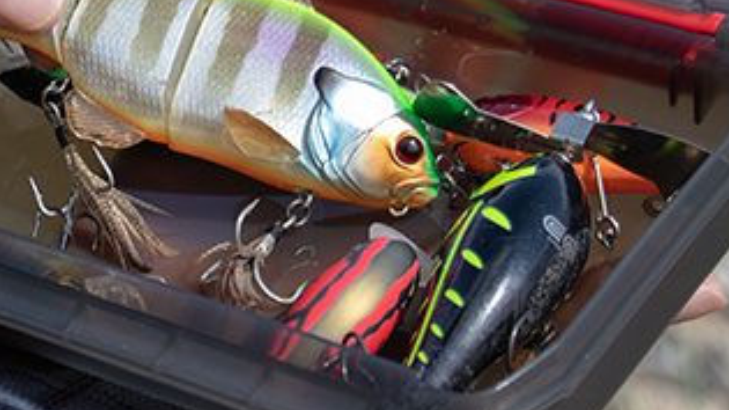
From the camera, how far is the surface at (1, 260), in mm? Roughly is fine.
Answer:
428 mm.
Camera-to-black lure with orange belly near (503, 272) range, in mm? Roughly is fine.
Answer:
It's 426 mm away.
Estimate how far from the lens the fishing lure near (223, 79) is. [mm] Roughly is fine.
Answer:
464 mm, roughly.
